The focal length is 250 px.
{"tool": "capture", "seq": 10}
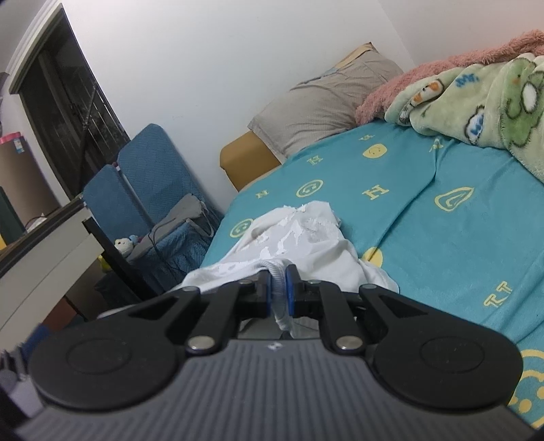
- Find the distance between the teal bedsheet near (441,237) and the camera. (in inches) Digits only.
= 10.9
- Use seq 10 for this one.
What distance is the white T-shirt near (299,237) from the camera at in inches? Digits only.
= 12.2
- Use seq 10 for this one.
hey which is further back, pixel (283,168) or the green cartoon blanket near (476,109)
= pixel (283,168)
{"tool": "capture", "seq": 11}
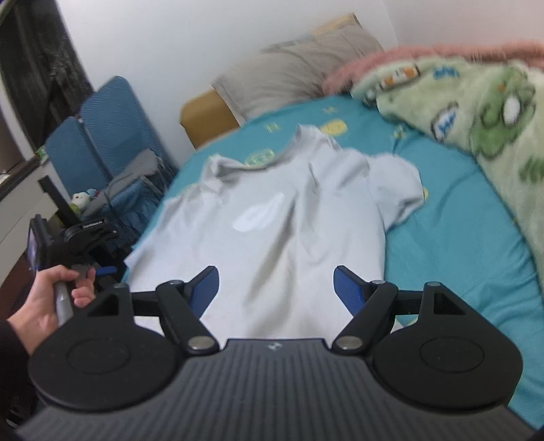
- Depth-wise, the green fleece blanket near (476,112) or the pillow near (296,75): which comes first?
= green fleece blanket
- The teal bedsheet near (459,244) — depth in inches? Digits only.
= 9.4
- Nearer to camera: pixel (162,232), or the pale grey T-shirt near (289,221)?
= pale grey T-shirt near (289,221)
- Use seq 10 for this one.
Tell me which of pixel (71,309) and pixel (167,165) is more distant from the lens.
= pixel (167,165)
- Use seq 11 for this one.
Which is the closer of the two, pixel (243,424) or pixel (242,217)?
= pixel (243,424)
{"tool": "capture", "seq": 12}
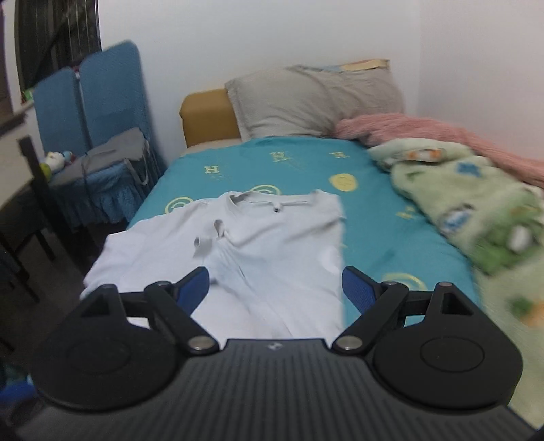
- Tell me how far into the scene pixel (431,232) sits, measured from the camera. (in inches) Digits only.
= 17.4
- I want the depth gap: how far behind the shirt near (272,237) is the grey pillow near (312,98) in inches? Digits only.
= 15.6
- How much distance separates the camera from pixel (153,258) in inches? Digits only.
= 16.2
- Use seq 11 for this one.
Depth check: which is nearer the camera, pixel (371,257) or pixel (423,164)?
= pixel (371,257)
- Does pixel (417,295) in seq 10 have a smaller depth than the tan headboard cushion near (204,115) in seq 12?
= yes
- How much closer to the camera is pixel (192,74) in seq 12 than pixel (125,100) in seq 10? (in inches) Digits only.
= 6.9
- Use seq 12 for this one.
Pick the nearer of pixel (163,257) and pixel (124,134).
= pixel (163,257)
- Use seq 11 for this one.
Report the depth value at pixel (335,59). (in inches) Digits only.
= 32.0
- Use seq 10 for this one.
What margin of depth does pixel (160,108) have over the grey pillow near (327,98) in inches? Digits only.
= 9.6
